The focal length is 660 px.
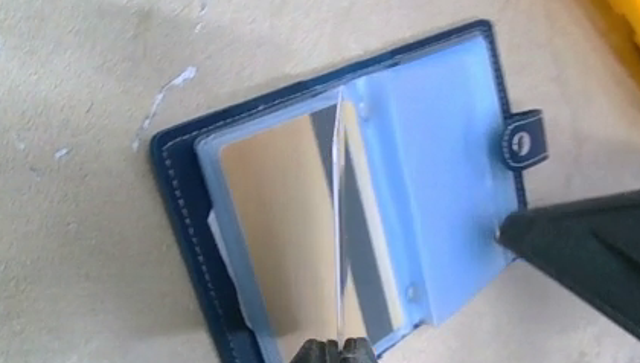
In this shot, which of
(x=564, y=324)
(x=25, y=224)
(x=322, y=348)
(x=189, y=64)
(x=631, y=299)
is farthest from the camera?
(x=564, y=324)

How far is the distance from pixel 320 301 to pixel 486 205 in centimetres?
9.2

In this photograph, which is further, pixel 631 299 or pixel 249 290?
pixel 631 299

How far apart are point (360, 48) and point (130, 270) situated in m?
0.111

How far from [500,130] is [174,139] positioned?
143mm

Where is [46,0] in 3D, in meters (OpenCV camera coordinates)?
(-0.068, -0.045, 0.174)

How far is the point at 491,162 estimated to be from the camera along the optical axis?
0.886 feet

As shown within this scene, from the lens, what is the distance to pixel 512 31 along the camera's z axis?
11.41 inches

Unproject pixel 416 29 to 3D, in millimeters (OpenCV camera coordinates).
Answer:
(37, -57, 254)

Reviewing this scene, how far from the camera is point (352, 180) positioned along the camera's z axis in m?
0.224

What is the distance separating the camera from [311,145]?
213mm

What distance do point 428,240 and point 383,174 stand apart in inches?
1.39

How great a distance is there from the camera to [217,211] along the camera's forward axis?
0.633ft

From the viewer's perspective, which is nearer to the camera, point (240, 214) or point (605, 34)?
point (240, 214)

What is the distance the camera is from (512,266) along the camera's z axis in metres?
0.294

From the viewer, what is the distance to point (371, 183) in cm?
23.0

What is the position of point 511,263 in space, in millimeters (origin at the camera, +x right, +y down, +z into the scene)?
(87, 37, 288)

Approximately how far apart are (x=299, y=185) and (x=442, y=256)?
0.248 ft

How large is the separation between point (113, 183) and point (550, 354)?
23.3 centimetres

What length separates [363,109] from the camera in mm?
229

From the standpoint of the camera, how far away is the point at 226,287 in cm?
19.7

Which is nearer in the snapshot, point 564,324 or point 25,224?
point 25,224

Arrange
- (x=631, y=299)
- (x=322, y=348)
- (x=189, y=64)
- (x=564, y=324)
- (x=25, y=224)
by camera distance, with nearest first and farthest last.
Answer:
(x=322, y=348) → (x=25, y=224) → (x=189, y=64) → (x=631, y=299) → (x=564, y=324)
